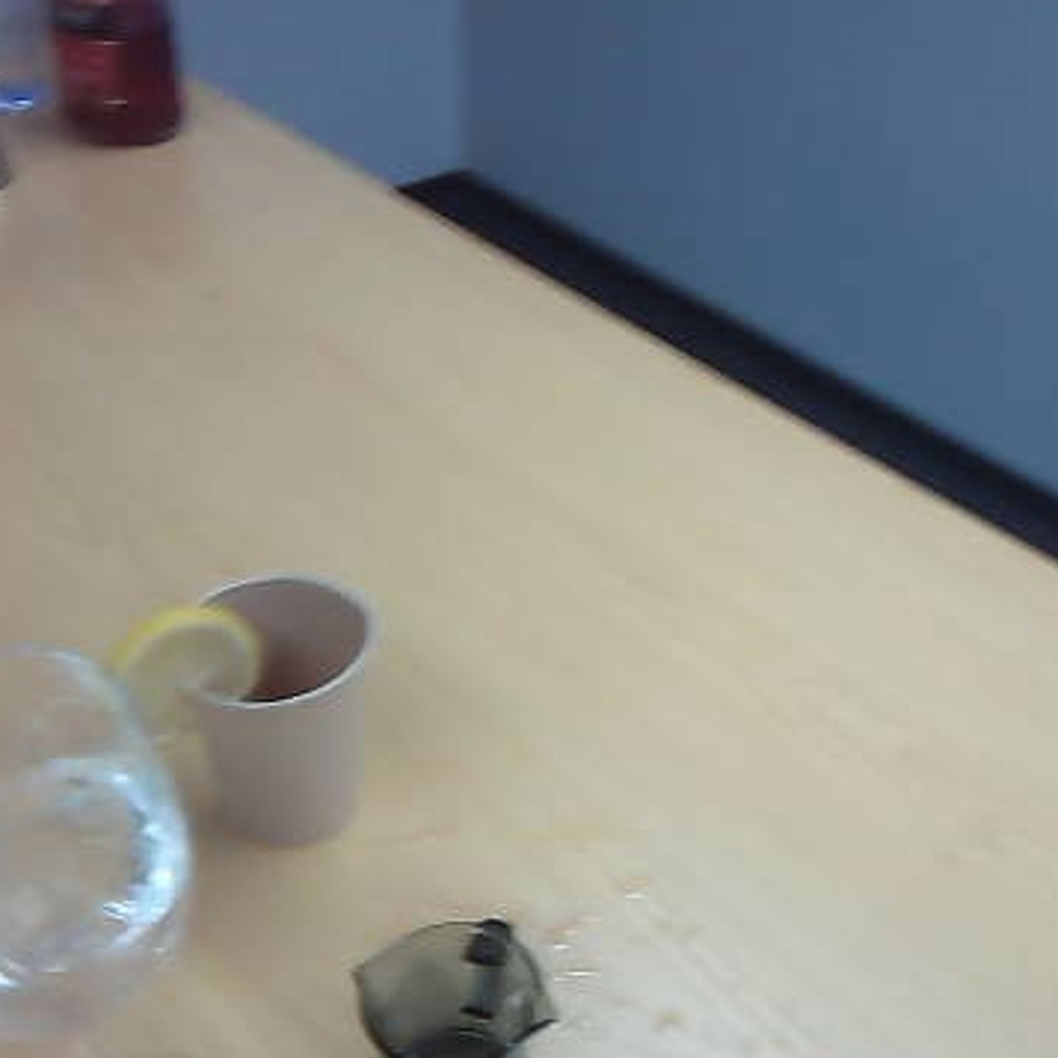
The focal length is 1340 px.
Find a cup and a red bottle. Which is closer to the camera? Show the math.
Cup: pixel (285, 745), depth ~ 50.8 cm
Red bottle: pixel (120, 93), depth ~ 98.6 cm
Compare the depths: 50.8 < 98.6
Answer: cup
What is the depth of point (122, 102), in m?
0.99
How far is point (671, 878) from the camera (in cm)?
56.8
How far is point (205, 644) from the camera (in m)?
0.49
